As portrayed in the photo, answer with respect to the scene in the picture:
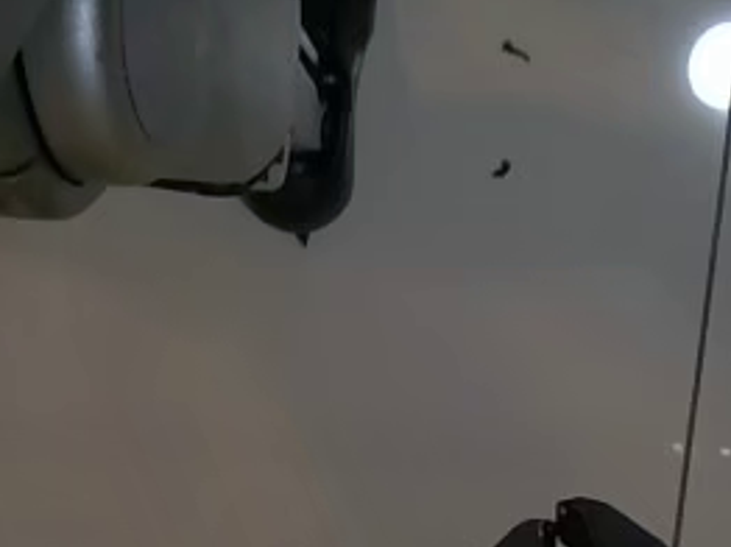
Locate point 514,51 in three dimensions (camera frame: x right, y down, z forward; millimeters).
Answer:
(79, -115, 588)

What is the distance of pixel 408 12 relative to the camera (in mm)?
588

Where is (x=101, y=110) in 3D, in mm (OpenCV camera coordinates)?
(-53, -33, 239)

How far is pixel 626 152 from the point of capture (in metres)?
0.599

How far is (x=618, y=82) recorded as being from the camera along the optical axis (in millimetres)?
590

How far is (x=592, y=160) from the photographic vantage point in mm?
601

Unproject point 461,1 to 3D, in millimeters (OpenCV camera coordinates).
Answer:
(51, -140, 585)

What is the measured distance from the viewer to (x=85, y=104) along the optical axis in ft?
0.778

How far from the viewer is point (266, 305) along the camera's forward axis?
629mm

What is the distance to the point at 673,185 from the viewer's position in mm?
601

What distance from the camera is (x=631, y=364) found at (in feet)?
2.054

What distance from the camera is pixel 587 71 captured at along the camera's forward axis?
0.589m
